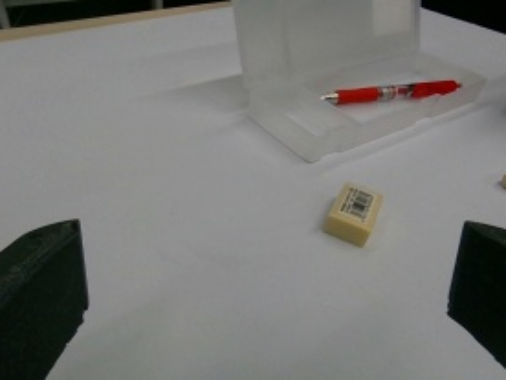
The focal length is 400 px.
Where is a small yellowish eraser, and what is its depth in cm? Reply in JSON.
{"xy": [351, 221], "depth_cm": 20.3}
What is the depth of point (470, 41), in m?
0.480
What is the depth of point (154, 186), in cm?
23.4
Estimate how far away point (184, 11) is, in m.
0.487
